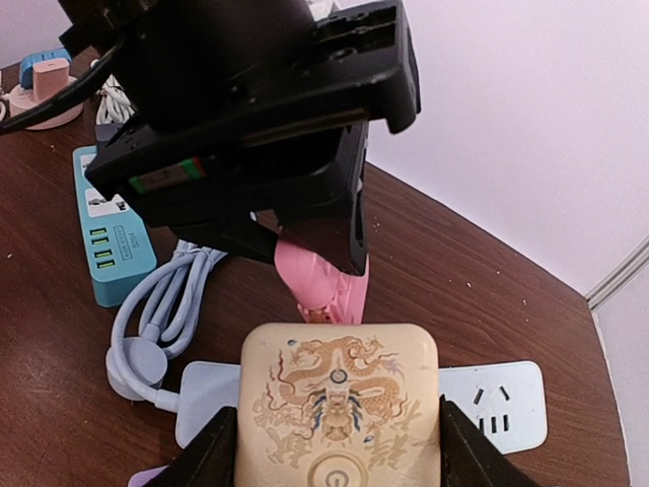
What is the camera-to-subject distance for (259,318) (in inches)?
10.22

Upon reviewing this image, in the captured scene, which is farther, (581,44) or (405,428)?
(581,44)

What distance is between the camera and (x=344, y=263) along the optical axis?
11.8 centimetres

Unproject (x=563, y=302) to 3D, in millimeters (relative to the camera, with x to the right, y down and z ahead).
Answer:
(398, 105, 487)

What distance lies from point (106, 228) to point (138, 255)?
0.04 meters

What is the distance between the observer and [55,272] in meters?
0.20

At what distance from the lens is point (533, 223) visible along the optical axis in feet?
1.74

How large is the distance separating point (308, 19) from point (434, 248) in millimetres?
381

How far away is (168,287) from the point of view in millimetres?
220

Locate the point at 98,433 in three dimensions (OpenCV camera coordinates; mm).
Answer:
(-138, 115, 151)

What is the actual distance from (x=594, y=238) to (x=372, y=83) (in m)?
0.67

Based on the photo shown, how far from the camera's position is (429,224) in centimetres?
46.0

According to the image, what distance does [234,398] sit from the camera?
13.5cm

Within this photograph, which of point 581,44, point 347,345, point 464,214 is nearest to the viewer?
point 347,345

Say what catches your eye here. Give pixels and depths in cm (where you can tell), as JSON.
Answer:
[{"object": "coiled pale cable", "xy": [163, 309]}, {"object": "cream socket block", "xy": [340, 401], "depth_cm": 8.1}, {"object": "pink plug", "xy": [327, 287], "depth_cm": 12.8}, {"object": "pale blue-grey power strip", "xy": [497, 401], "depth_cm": 12.9}]

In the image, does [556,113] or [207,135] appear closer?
[207,135]

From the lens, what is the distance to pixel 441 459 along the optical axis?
83 mm

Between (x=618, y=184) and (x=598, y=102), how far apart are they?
15.1 centimetres
